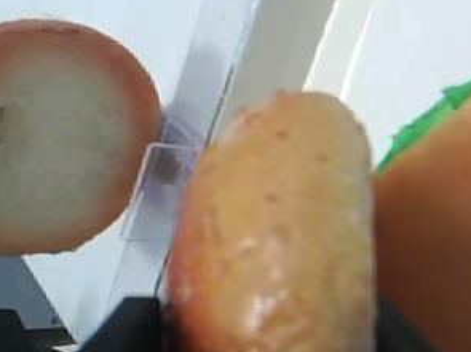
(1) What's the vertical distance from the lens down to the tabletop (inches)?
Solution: 7.1 inches
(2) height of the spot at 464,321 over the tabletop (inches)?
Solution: 2.3 inches
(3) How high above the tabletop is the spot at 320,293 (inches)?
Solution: 4.6 inches
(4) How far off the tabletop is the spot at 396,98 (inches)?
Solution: 0.0 inches
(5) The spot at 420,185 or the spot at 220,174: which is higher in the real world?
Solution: the spot at 220,174
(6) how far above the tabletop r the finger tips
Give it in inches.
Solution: 4.0 inches
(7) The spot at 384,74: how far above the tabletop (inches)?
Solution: 0.0 inches
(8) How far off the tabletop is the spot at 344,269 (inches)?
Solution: 4.4 inches
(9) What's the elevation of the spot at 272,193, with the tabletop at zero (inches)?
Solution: 4.6 inches
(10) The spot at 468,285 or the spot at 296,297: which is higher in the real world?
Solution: the spot at 296,297
